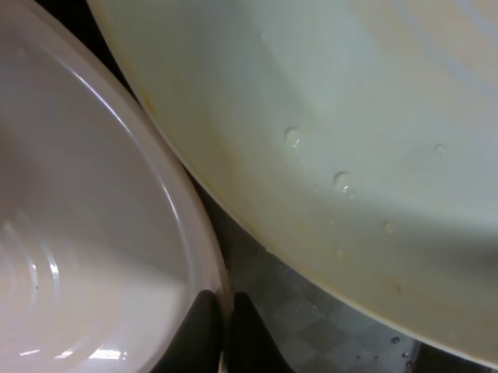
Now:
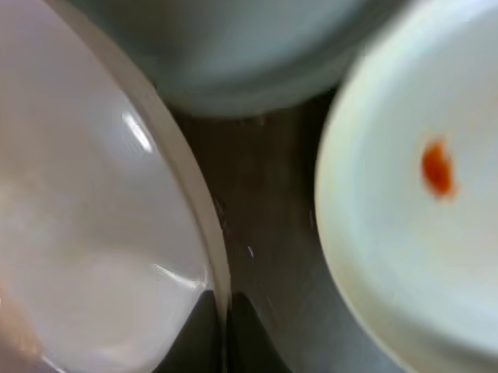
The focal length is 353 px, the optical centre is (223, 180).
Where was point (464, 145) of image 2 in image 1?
out of view
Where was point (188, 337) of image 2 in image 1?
on the gripper
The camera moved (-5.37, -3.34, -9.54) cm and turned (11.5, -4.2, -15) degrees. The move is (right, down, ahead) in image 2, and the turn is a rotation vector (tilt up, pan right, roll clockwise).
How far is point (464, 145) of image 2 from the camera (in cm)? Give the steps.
Match in image 1: out of view, so can't triangulate
Depth ≈ 15.4 cm
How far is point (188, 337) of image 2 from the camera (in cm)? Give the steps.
Match in image 1: it moves with the camera, so can't triangulate
Depth ≈ 6.7 cm
